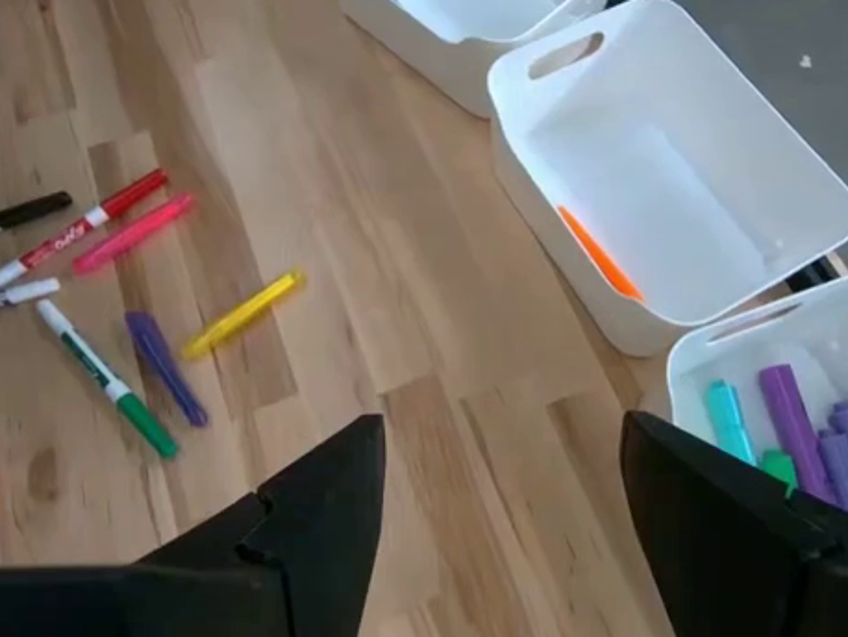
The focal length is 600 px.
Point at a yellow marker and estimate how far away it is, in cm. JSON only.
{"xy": [243, 313], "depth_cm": 37.3}
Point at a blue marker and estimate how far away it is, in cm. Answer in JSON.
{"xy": [724, 410], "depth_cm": 34.1}
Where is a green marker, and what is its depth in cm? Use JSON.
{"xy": [132, 408], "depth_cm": 35.0}
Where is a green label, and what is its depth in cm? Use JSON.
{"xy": [69, 343], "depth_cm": 36.7}
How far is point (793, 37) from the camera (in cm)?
156.6
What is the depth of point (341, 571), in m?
0.078
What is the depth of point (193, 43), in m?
0.459
